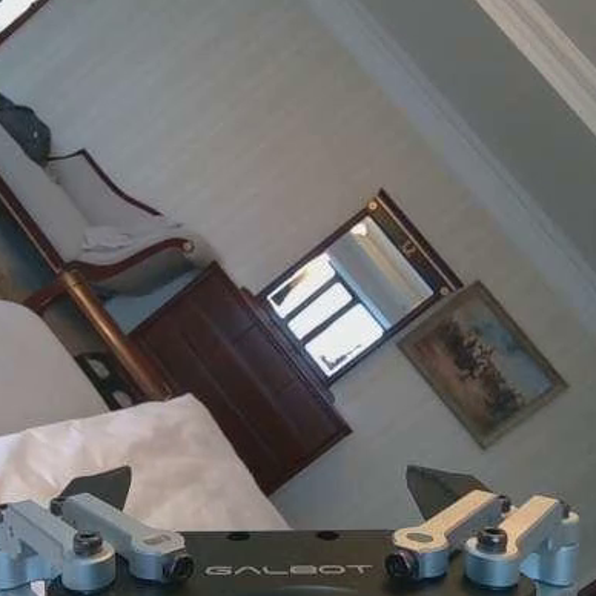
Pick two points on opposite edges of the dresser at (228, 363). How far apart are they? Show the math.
Physical size ≈ 112.8 cm
Endpoints: (175, 296), (307, 463)
Size in pixels = √((307 - 175)² + (463 - 296)²) = 213 px
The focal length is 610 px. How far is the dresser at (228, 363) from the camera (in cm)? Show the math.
Depth = focal length × physical size / size in pixels = 610 × 112.8 / 213 = 323.0 cm
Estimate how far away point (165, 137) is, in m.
3.748
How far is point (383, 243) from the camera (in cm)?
357.1
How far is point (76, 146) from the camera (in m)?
3.800
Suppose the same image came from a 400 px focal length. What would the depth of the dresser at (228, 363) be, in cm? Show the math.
Depth = focal length × physical size / size in pixels = 400 × 112.8 / 213 = 211.8 cm
